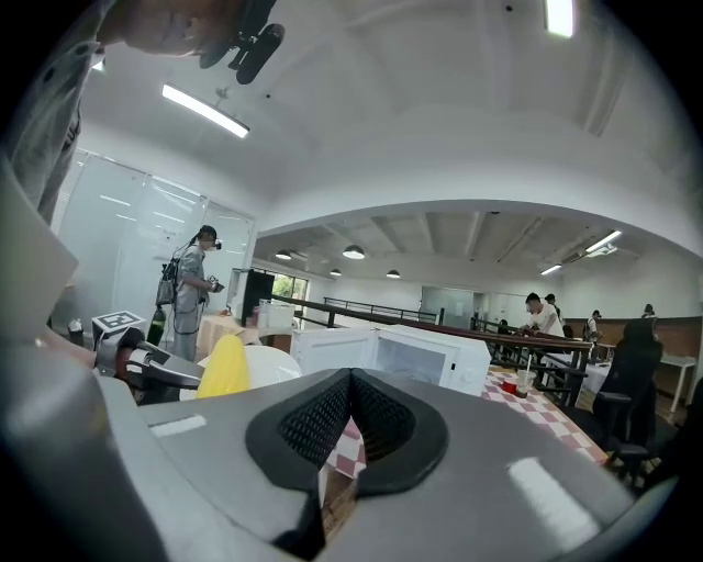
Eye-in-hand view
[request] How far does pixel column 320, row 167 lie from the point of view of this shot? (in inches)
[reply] 95.1 in
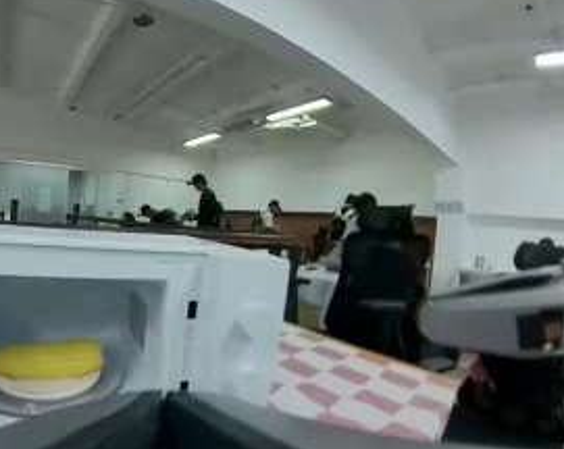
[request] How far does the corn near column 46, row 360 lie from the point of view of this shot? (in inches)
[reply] 11.9 in
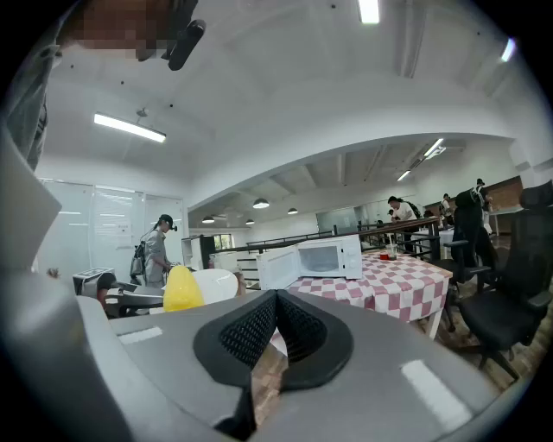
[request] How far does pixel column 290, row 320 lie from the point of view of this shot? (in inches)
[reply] 3.2 in
